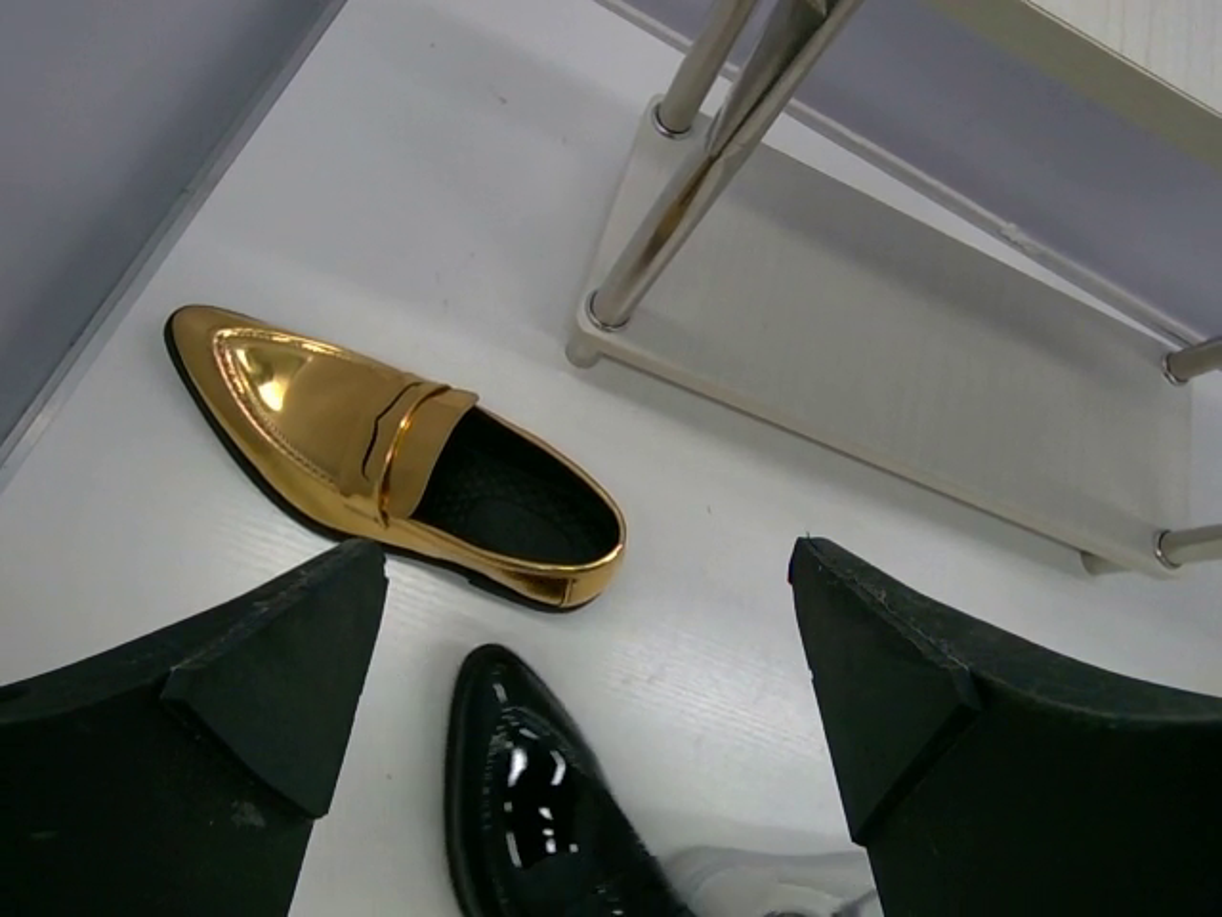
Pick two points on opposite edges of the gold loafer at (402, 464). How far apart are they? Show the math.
Real span ≈ 25.6 cm
Edge pixels: (190, 391), (623, 540)
Apparent span = √((623 - 190)² + (540 - 391)²) = 458 px
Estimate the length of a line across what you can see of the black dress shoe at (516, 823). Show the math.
Real span ≈ 9.3 cm
Edge pixels: (449, 865), (600, 772)
Apparent span = √((600 - 449)² + (865 - 772)²) = 177 px
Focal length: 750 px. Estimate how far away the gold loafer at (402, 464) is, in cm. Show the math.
Distance = focal length · real span / apparent span = 750 · 25.6 / 458 = 41.9 cm
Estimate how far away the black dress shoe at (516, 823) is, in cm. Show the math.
Distance = focal length · real span / apparent span = 750 · 9.3 / 177 = 39.4 cm
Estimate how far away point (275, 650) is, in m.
0.10
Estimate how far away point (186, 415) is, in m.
0.44
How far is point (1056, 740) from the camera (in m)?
0.06
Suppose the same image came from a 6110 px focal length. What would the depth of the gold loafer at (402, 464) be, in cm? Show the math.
Distance = focal length · real span / apparent span = 6110 · 25.6 / 458 = 341.5 cm
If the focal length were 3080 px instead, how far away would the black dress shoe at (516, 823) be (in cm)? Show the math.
Distance = focal length · real span / apparent span = 3080 · 9.3 / 177 = 161.8 cm
